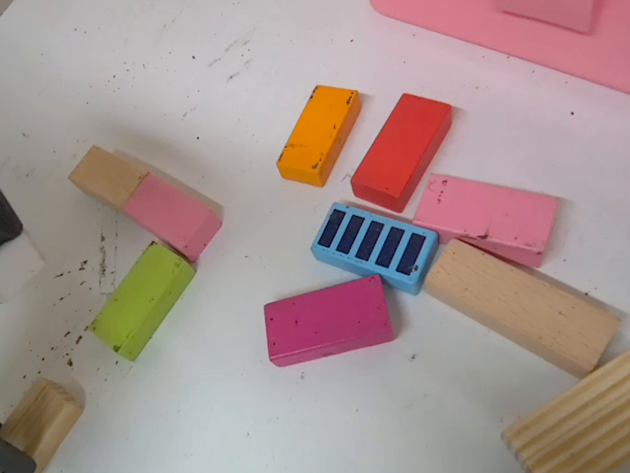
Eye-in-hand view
How wide does the light pink block at pixel [499, 219] measure? Approx. 0.031 metres
How wide does the placed wood block at pixel [387, 175] measure? Approx. 0.032 metres
How wide does the lime green block at pixel [144, 298] measure? Approx. 0.033 metres
From this vantage point, how far off is the light pink block at pixel [499, 219]? Approx. 0.225 metres
